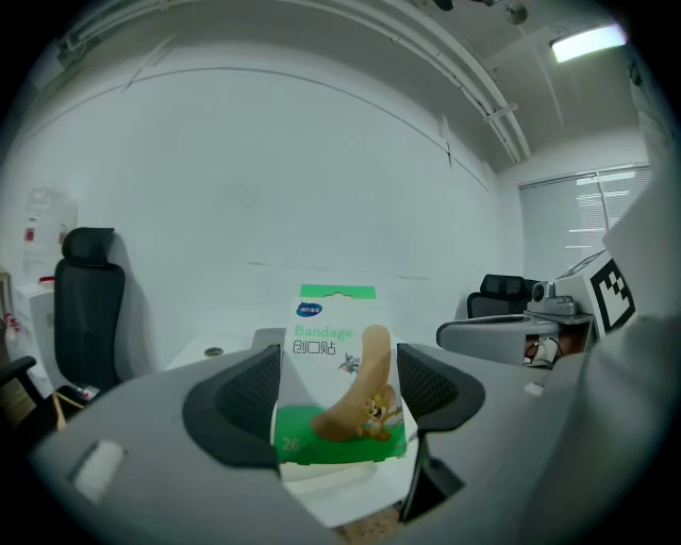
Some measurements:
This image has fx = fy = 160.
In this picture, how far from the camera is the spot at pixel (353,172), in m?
The depth is 0.722 m.
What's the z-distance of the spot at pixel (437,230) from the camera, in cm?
It's roughly 97.1 cm from the lens.
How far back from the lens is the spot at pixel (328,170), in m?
Maybe 0.673 m.
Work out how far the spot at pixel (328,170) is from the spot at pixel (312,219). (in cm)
25.4 cm
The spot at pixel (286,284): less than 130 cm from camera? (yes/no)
yes
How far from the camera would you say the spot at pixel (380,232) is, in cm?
Somewhere near 79.0 cm.
